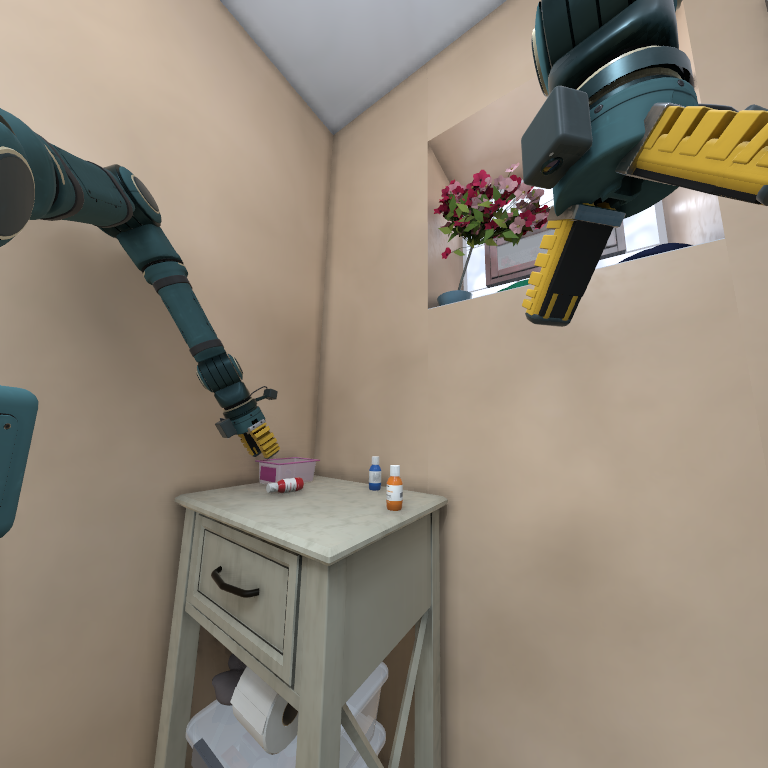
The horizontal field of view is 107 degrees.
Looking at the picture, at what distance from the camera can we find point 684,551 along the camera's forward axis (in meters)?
0.467

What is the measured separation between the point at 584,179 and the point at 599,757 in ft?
2.839

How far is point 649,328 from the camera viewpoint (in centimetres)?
53.0

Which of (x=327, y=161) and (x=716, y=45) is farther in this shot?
(x=327, y=161)

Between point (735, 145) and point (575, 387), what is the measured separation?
545mm

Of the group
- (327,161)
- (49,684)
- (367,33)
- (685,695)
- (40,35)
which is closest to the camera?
(685,695)

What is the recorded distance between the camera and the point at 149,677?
587mm

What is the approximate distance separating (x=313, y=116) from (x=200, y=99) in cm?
49.3

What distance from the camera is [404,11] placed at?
2.721 ft

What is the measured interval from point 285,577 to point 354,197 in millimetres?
1167

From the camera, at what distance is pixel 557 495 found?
57.5cm

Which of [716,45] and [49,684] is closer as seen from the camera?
[49,684]

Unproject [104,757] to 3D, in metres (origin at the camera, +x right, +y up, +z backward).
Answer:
(-0.518, -0.692, -0.527)

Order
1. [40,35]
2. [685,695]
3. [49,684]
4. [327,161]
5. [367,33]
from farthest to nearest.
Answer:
[327,161]
[367,33]
[40,35]
[49,684]
[685,695]

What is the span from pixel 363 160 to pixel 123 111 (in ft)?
2.292

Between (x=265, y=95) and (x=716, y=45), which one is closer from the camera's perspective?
(x=716, y=45)

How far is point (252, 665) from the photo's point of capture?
1.476 ft

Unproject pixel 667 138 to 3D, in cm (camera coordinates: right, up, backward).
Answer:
(13.5, 11.7, -13.5)

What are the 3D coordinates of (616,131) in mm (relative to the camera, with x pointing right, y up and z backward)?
(123, 134, -151)

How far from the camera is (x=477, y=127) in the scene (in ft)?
2.787

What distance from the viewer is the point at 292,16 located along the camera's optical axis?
845 mm

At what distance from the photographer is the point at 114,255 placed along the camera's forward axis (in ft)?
1.929

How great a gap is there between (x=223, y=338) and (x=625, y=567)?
3.274 feet
